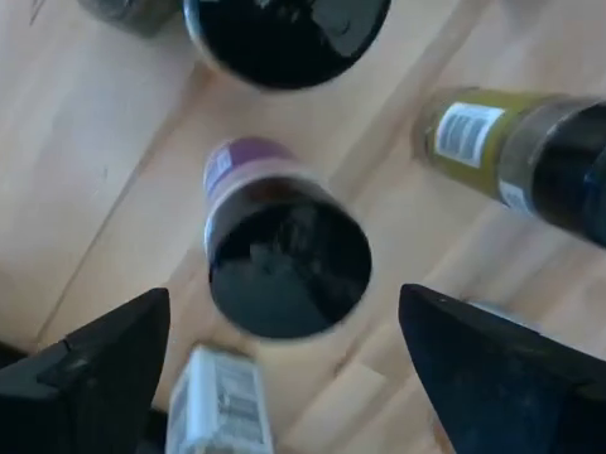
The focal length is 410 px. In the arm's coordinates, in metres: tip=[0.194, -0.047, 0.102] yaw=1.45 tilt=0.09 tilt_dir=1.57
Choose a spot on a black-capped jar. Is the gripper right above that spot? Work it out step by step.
Black-capped jar: at (285, 257)
Where the gripper would land: (280, 301)
Gap right in the image ≈ 0.000 m
Gap up in the image ≈ 0.013 m
Image right, in the arm's axes = (cos(yaw), sin(yaw)) = (cos(1.45), sin(1.45)) = (0.121, 0.993)
Image up, in the arm's axes = (-sin(yaw), cos(yaw)) = (-0.993, 0.121)
Move = gap right × image right + gap up × image up = 0.000 × (0.121, 0.993) + 0.013 × (-0.993, 0.121) = (-0.013, 0.002) m
Goal = tip + move = (0.194, -0.047) + (-0.013, 0.002) = (0.181, -0.045) m
Distance to move = √((-0.013)² + 0.002²) = 0.013 m
Lined up (within 0.02 m)? 0.013 < 0.02, so yes
